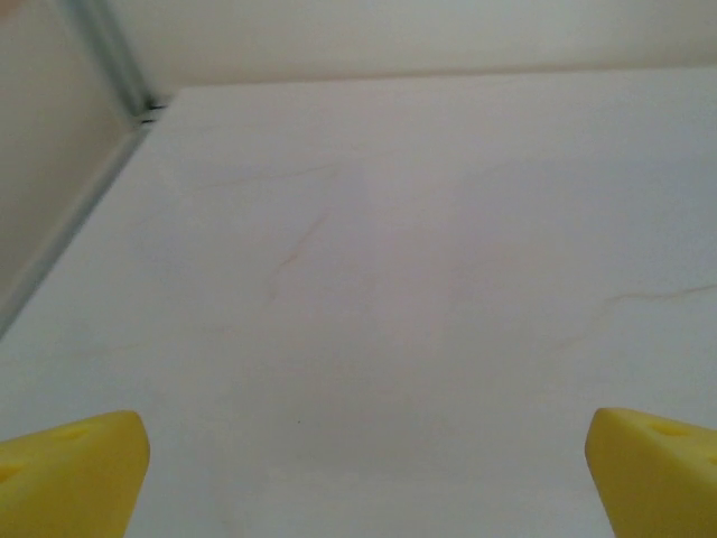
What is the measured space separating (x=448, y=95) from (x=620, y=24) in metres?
0.185

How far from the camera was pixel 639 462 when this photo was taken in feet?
0.253

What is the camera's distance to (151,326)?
297mm

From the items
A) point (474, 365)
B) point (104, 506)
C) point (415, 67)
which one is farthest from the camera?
point (415, 67)

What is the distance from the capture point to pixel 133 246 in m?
0.353

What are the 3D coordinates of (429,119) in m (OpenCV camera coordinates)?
(0.069, -0.145, 0.428)

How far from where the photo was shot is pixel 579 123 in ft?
1.310

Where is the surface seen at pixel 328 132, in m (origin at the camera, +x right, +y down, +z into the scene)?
(-0.030, -0.133, 0.431)

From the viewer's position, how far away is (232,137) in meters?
0.444

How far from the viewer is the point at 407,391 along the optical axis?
24.9cm

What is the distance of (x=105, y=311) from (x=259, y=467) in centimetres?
16.8

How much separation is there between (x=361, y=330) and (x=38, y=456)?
8.46 inches

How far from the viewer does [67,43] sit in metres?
0.443

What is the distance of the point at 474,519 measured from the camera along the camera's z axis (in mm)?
204

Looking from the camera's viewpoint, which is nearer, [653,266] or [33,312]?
[653,266]

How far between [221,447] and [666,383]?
0.244 meters

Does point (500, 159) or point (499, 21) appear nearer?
point (500, 159)
